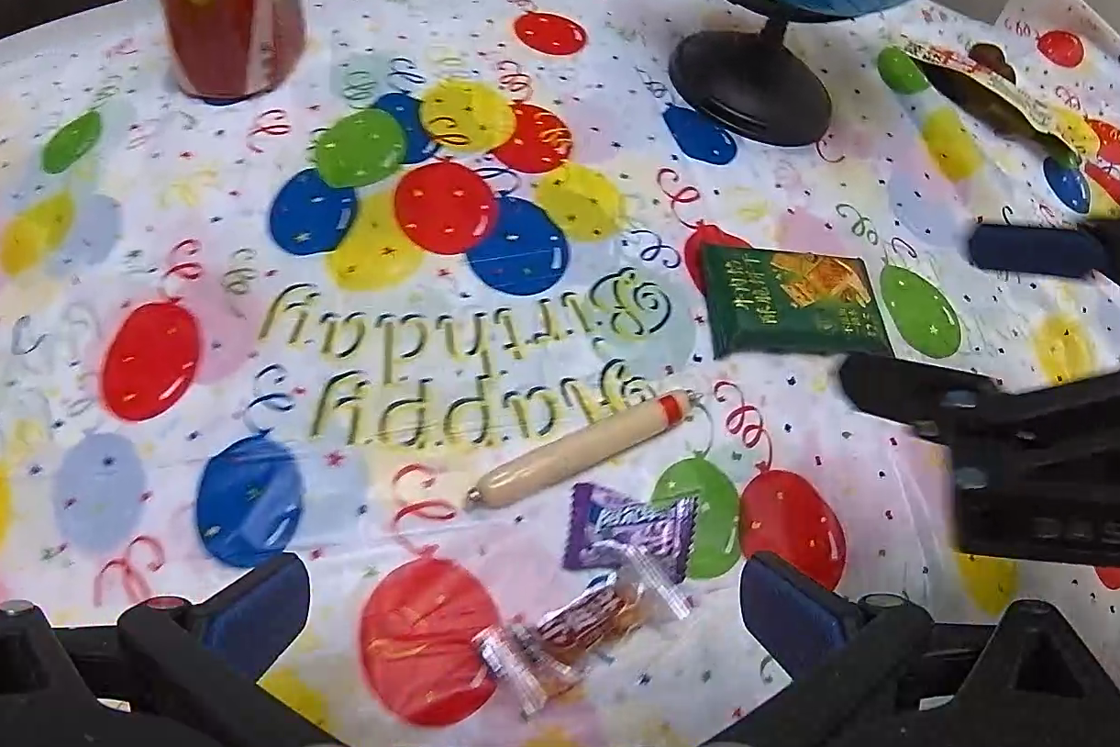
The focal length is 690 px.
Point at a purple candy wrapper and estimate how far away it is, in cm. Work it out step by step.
Pixel: (626, 525)
Opposite edges: (569, 525), (693, 541)
Apparent size = sqrt((693 - 569)^2 + (541 - 525)^2) = 125 px
Actual size ≈ 4.1 cm
Distance = focal length * actual size / apparent size = 690 * 4.1 / 125 = 22.6 cm
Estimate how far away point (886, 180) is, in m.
0.323
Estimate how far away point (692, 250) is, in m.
0.281
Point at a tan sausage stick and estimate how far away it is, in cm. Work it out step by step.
Pixel: (581, 450)
Opposite edges: (463, 504), (695, 399)
Apparent size = sqrt((695 - 463)^2 + (504 - 399)^2) = 255 px
Actual size ≈ 8.8 cm
Distance = focal length * actual size / apparent size = 690 * 8.8 / 255 = 23.8 cm
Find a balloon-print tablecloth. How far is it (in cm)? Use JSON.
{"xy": [76, 298], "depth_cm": 23.8}
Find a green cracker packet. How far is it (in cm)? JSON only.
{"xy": [796, 303], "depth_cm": 25.8}
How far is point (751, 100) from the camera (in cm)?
32.4
